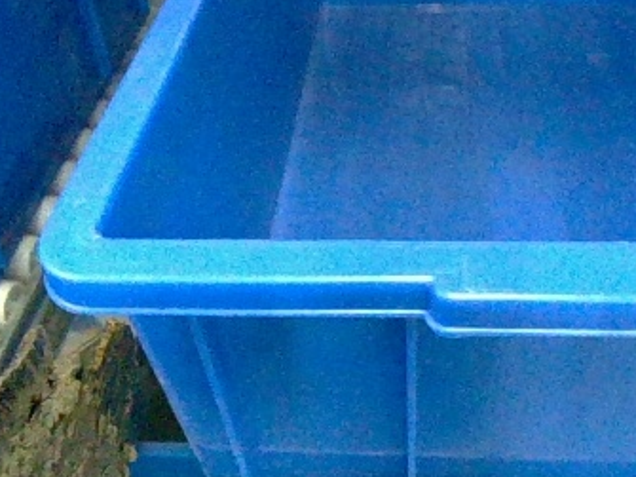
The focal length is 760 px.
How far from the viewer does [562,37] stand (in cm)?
60.2

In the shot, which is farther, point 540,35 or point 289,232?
point 540,35

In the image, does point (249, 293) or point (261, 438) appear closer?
point (249, 293)

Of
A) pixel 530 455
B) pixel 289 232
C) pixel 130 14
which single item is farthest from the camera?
pixel 130 14

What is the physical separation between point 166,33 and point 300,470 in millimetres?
188

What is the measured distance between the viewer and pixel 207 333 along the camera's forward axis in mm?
243

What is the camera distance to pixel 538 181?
0.484m

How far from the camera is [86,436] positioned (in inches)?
3.52

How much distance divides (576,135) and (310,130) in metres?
0.188

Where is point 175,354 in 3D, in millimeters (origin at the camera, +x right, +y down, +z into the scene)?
(-46, 38, 259)

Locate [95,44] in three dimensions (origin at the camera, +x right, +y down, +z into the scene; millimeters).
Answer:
(-159, -140, 554)

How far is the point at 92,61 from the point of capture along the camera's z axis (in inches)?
21.90

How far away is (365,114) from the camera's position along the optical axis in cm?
55.0

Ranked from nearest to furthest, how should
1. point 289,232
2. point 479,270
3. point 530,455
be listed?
point 479,270, point 530,455, point 289,232

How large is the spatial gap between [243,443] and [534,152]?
0.989 ft

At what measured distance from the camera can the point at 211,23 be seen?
1.150 feet

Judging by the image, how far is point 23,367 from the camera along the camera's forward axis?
8.5 cm

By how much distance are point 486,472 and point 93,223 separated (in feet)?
0.598

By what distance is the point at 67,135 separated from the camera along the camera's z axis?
0.531 m

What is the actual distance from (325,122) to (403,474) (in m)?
0.299

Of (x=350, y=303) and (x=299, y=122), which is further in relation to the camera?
(x=299, y=122)

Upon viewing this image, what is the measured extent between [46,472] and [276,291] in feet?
0.410

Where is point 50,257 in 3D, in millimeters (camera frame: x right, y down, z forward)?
(-74, 5, 219)
